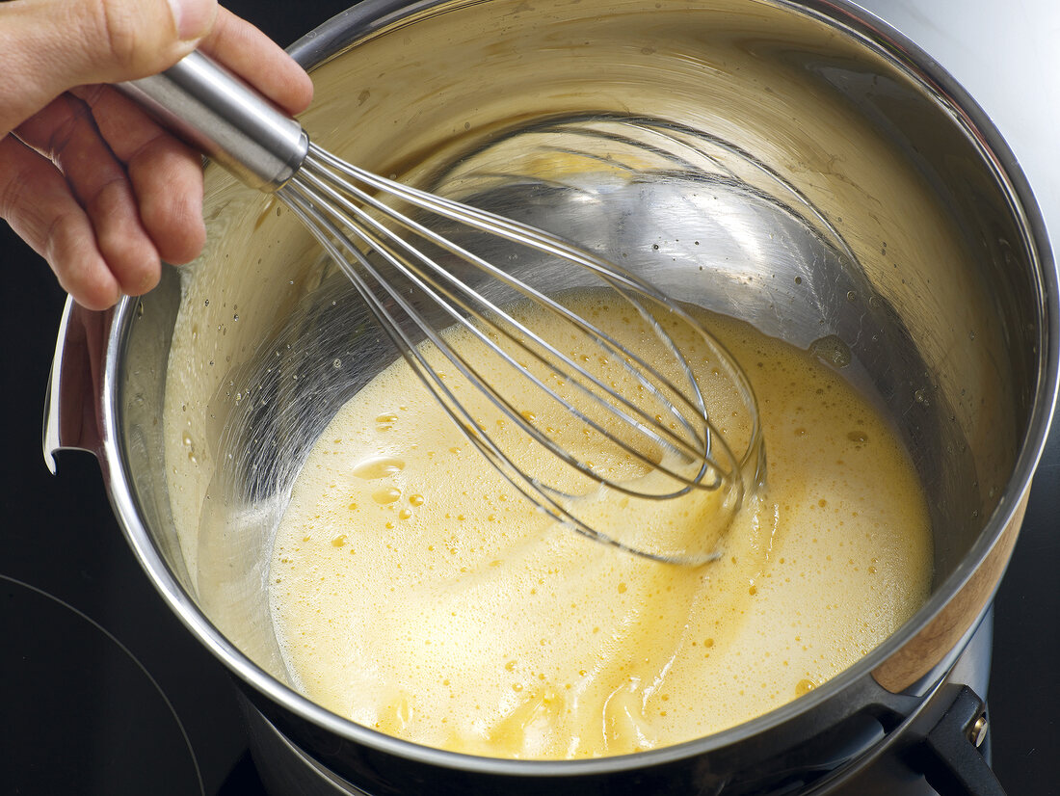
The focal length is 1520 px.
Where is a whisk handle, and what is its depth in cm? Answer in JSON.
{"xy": [225, 120], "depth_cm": 35.8}
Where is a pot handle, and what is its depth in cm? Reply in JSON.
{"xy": [75, 384], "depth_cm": 37.9}
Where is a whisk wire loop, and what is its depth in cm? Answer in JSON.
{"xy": [525, 332], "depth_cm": 41.2}
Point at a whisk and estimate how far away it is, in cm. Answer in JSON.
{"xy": [500, 328], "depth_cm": 45.2}
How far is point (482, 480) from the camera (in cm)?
47.6
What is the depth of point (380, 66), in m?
0.435
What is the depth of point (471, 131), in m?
0.474
